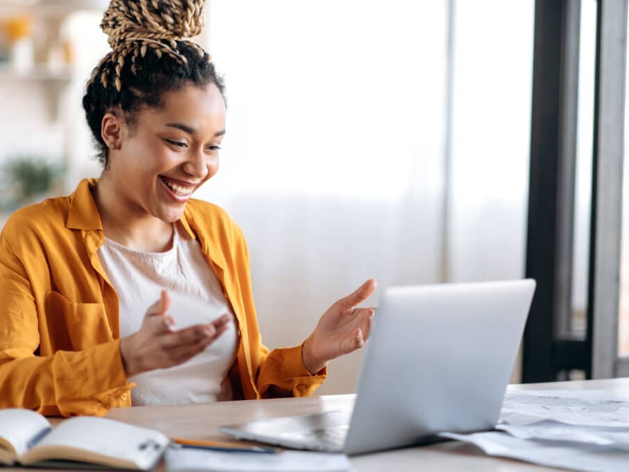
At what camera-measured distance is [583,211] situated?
2942 mm

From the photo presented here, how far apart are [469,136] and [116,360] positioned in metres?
2.49

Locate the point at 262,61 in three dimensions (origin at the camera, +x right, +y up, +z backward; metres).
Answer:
(-0.20, 0.68, -3.20)

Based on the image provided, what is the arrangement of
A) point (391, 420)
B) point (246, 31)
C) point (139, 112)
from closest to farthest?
point (391, 420) < point (139, 112) < point (246, 31)

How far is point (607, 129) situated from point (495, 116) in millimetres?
852

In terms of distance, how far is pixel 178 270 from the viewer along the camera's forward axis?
5.30ft

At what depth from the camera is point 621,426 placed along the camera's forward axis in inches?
43.0

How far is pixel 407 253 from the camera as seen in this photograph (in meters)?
3.40

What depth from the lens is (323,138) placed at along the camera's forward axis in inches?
128

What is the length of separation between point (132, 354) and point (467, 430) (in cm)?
45

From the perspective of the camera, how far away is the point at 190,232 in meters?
1.69

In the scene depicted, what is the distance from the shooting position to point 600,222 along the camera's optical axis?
8.16ft

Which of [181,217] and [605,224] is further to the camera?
[605,224]

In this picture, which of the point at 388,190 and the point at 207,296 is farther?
the point at 388,190

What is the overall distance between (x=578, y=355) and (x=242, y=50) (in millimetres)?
1676

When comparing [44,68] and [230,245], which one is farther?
[44,68]

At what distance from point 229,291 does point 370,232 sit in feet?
5.75

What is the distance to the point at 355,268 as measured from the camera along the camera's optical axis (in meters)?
3.31

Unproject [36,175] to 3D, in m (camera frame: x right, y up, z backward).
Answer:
(-1.25, 0.27, -3.66)

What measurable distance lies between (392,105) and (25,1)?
1724mm

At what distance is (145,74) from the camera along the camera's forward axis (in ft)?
5.09

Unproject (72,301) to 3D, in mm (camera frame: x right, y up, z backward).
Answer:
(-421, -113, -1423)

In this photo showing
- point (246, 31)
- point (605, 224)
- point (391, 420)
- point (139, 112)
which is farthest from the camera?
point (246, 31)
